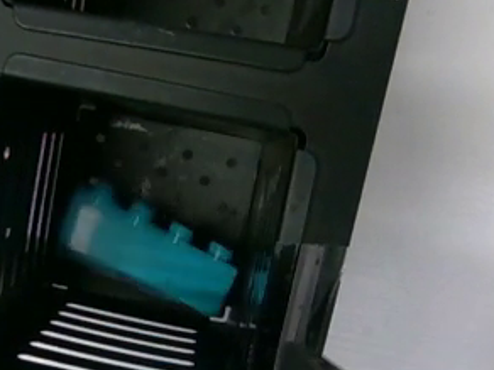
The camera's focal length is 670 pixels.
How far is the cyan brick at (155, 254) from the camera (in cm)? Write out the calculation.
Physical span ≈ 7.1 cm
Edge pixels: (67, 210), (229, 291)
Apparent span = √((229 − 67)² + (291 − 210)²) = 181 px
Distance from the camera = focal length × physical span ÷ apparent span = 670 × 7.1 ÷ 181 = 26.3 cm
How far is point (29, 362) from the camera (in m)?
0.18
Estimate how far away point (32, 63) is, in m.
0.15
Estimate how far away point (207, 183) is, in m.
0.27
